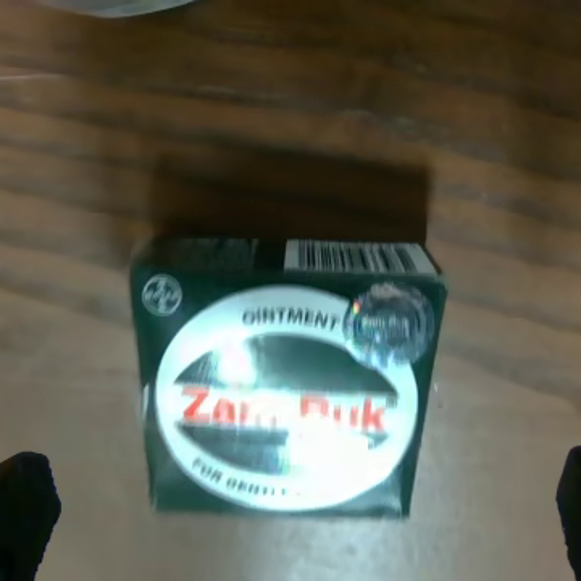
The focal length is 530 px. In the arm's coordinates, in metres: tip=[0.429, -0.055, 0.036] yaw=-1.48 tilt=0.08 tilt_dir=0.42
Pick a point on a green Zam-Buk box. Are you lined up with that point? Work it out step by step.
Green Zam-Buk box: pixel (288, 325)
Going straight down, the gripper lands at: (293, 420)
Gap right in the image ≈ -0.002 m
Gap up in the image ≈ 0.022 m
Image right, in the arm's axes = (cos(yaw), sin(yaw)) = (cos(-1.48), sin(-1.48)) = (0.091, -0.996)
Image up, in the arm's axes = (-sin(yaw), cos(yaw)) = (0.996, 0.091)
Move = gap right × image right + gap up × image up = -0.002 × (0.091, -0.996) + 0.022 × (0.996, 0.091) = (0.022, 0.004) m
Target = tip + move = (0.429, -0.055) + (0.022, 0.004) = (0.451, -0.051) m
Length of the move = √(0.022² + 0.004²) = 0.022 m
Lined up (within 0.02 m)? 0.022 ≥ 0.02, so no
